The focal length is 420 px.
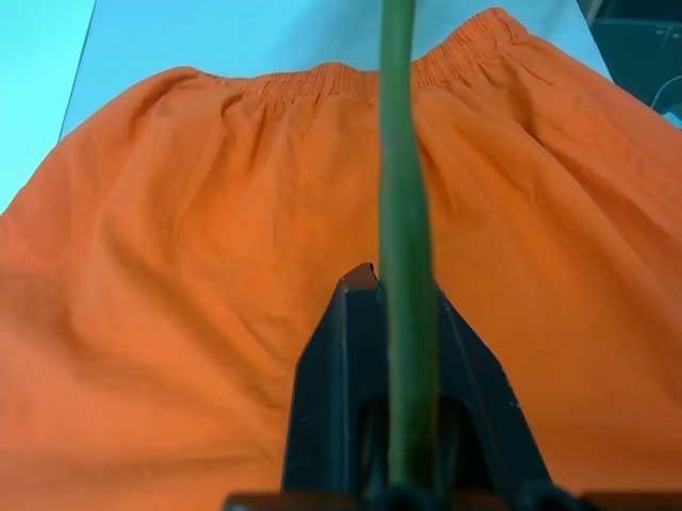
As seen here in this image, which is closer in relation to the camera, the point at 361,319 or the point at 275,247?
the point at 361,319

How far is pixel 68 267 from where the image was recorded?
0.24 meters

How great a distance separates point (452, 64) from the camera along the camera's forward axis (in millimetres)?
247

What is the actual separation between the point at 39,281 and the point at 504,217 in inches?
10.23

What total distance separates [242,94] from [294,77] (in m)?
0.04

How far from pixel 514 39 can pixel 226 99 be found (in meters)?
0.17

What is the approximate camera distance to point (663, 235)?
0.18 meters

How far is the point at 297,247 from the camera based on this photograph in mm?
209

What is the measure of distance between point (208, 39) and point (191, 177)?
6.55 inches

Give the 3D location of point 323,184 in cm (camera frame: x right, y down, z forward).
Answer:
(-0.7, -3.7, 21.7)

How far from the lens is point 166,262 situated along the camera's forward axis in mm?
227

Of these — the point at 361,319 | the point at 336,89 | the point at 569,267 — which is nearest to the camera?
the point at 361,319

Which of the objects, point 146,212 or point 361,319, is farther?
point 146,212

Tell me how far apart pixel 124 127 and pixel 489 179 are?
0.22 m

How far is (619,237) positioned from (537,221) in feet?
0.12

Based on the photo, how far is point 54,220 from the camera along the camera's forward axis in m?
0.25

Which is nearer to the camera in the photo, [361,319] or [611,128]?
[361,319]

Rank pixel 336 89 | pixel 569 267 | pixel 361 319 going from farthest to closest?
1. pixel 336 89
2. pixel 569 267
3. pixel 361 319

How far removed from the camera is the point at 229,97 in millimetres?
258

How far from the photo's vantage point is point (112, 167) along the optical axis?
0.838ft

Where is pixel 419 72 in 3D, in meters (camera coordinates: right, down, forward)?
(0.050, -0.112, 0.253)

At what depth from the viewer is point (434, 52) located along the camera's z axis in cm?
25.5

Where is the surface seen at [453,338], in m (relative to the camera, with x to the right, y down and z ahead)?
(0.020, 0.014, 0.071)
